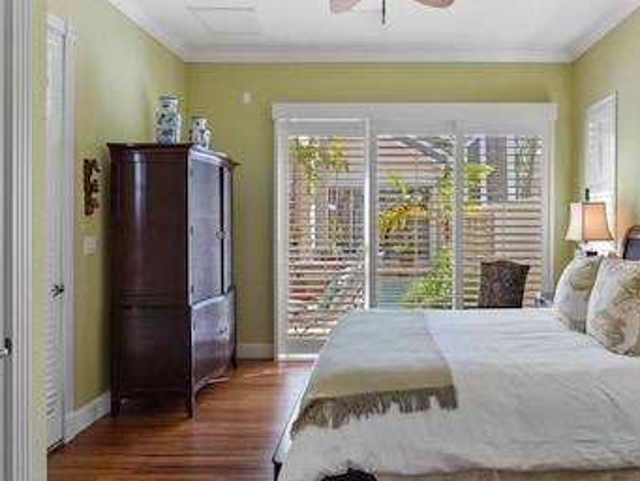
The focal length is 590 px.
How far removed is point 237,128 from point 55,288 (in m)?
2.43

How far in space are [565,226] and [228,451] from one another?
11.4 ft

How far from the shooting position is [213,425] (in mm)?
3773

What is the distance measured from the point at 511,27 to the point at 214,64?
2598 millimetres

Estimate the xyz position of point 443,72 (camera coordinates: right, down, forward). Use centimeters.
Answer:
(112, -150, 520)

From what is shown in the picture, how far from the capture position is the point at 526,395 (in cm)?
210

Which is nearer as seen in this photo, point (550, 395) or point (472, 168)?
point (550, 395)

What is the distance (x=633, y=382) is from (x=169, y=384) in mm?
2863

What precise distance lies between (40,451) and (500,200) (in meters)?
4.10

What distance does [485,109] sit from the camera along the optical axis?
5125mm

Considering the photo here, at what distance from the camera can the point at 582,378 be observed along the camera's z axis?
6.92ft

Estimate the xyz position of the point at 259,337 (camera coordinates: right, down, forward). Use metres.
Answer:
(-0.52, 0.87, 5.46)

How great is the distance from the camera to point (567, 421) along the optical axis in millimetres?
2059

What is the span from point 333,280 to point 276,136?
1374mm

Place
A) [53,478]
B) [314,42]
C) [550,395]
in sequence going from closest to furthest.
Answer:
[550,395]
[53,478]
[314,42]

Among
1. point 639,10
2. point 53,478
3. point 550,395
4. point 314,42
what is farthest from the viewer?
point 314,42

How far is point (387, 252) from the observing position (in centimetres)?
529

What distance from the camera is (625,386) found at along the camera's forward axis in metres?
2.07

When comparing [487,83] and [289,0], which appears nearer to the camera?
[289,0]

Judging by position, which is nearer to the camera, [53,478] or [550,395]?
[550,395]

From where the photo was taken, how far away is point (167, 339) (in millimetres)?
3983

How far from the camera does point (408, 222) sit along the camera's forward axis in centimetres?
527

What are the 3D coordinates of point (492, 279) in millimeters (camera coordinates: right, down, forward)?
(1445, 319, 4814)
